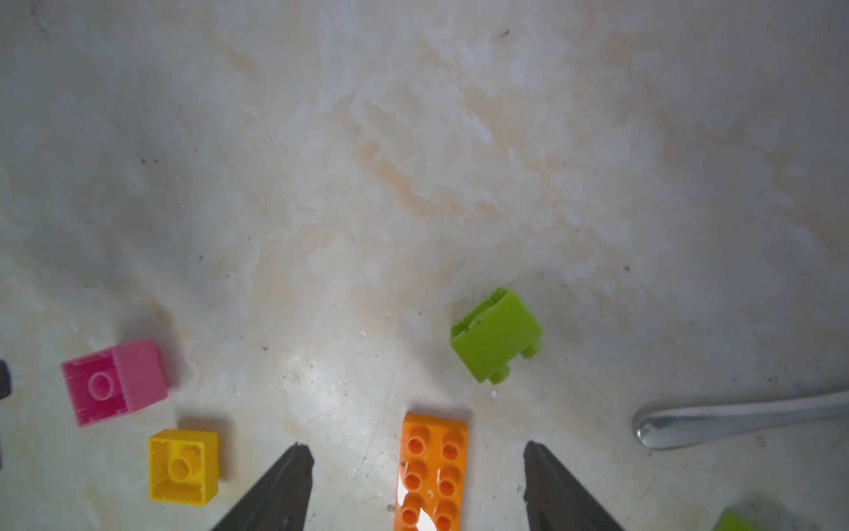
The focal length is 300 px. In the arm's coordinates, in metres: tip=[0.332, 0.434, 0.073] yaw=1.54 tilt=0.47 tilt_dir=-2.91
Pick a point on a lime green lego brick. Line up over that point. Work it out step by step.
Lime green lego brick: at (499, 330)
Where the gripper would land: (433, 388)
Gap right in the picture ~ 0.028 m
Gap up in the picture ~ 0.033 m
Picture right, in the arm's axes = (cos(yaw), sin(yaw)) = (cos(1.54), sin(1.54)) = (0.031, 1.000)
Picture up, in the arm's axes = (-sin(yaw), cos(yaw)) = (-1.000, 0.031)
Move = gap right * picture right + gap up * picture up = 0.028 * (0.031, 1.000) + 0.033 * (-1.000, 0.031) = (-0.032, 0.029) m
New position = tip + move = (0.332, 0.434) + (-0.032, 0.029) = (0.300, 0.463) m
Distance to move = sqrt((-0.032)**2 + 0.029**2) = 0.043 m
Lined up before the move (within 0.02 m)? 0.043 >= 0.02, so no
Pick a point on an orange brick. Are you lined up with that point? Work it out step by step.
Orange brick: at (434, 439)
Where the gripper would land: (433, 388)
Gap right in the picture ~ 0.002 m
Gap up in the picture ~ -0.020 m
Picture right, in the arm's axes = (cos(yaw), sin(yaw)) = (cos(1.54), sin(1.54)) = (0.031, 1.000)
Picture up, in the arm's axes = (-sin(yaw), cos(yaw)) = (-1.000, 0.031)
Move = gap right * picture right + gap up * picture up = 0.002 * (0.031, 1.000) + (-0.020) * (-1.000, 0.031) = (0.020, 0.001) m
New position = tip + move = (0.332, 0.434) + (0.020, 0.001) = (0.352, 0.435) m
Distance to move = sqrt(0.020**2 + 0.001**2) = 0.02002 m
Lined up (within 0.02 m)? 0.02002 >= 0.02, so no
